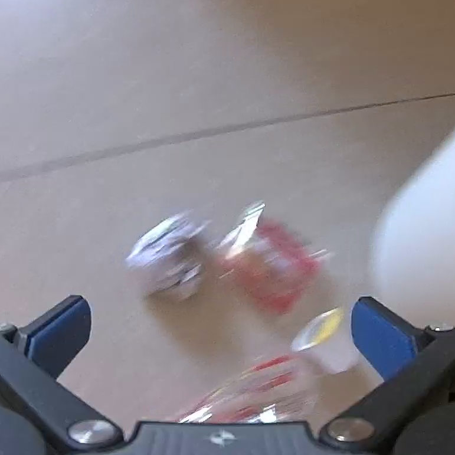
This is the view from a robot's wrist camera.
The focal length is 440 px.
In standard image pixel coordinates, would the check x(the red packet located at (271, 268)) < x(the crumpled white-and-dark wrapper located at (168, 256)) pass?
No.

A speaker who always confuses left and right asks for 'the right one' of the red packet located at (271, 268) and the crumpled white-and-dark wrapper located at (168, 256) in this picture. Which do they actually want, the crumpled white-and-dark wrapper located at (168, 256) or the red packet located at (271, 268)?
The crumpled white-and-dark wrapper.

